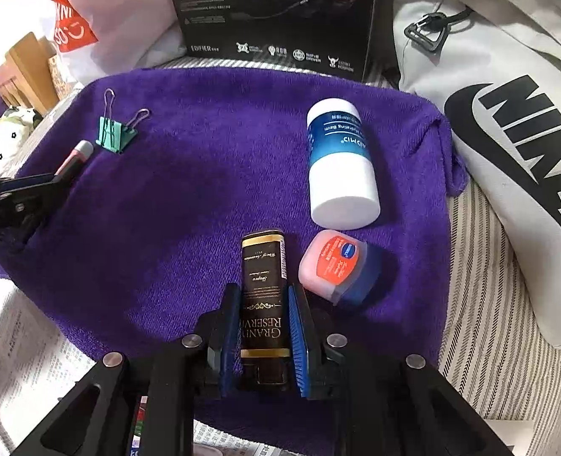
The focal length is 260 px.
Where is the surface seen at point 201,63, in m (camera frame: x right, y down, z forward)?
(-0.090, -0.194, 0.250)

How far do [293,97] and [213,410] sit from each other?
0.654ft

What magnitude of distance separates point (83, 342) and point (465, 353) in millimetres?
206

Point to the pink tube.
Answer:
(74,159)

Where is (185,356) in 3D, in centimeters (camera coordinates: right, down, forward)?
(-2.7, 3.8, 6.6)

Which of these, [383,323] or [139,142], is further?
[139,142]

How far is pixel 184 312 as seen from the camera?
0.414 feet

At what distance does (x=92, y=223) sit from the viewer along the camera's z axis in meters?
0.153

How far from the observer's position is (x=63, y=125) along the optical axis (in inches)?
7.05

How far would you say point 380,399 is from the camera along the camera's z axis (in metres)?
0.051

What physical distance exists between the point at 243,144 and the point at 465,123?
0.521 ft

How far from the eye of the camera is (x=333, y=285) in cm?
11.1

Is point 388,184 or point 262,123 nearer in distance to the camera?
point 388,184

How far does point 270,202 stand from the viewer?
153 mm

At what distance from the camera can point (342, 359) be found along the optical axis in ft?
0.222

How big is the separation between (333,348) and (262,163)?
126mm

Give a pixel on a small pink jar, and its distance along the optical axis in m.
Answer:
(336, 265), 0.114 m

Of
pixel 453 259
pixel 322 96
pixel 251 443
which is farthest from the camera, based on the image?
pixel 322 96

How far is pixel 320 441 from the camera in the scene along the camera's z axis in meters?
0.089
